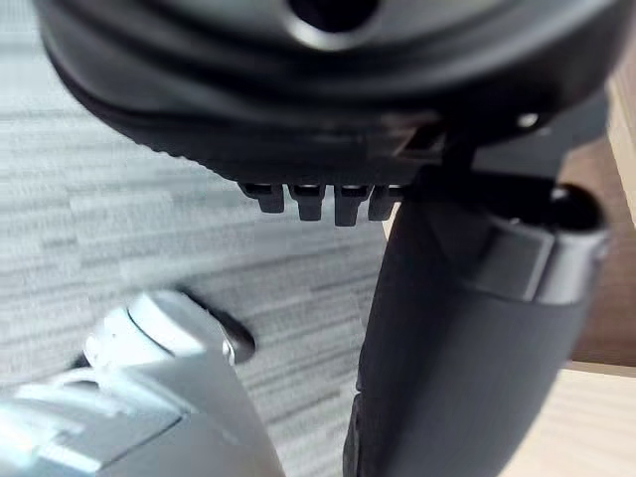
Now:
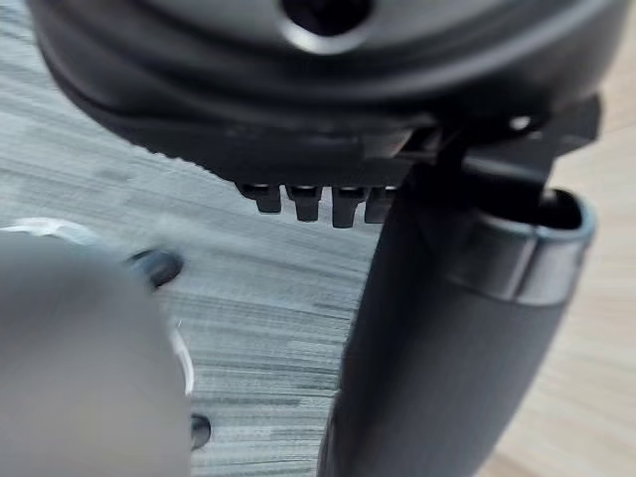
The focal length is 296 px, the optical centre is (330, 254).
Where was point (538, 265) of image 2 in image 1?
moved
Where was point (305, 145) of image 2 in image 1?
on the gripper
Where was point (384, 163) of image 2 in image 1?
on the gripper
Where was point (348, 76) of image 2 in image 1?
on the gripper
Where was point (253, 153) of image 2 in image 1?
on the gripper
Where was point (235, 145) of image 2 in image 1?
on the gripper
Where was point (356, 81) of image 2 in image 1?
on the gripper
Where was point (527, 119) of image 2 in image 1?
on the gripper
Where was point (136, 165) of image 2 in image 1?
[89, 211]
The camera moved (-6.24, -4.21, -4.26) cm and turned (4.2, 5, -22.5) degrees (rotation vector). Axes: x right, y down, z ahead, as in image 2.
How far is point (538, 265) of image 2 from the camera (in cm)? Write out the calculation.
Same point in image 1: it moved, so can't triangulate
Estimated depth ≈ 4.4 cm
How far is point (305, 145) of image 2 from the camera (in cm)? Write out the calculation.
Same point in image 1: it moves with the camera, so can't triangulate
Estimated depth ≈ 5.7 cm
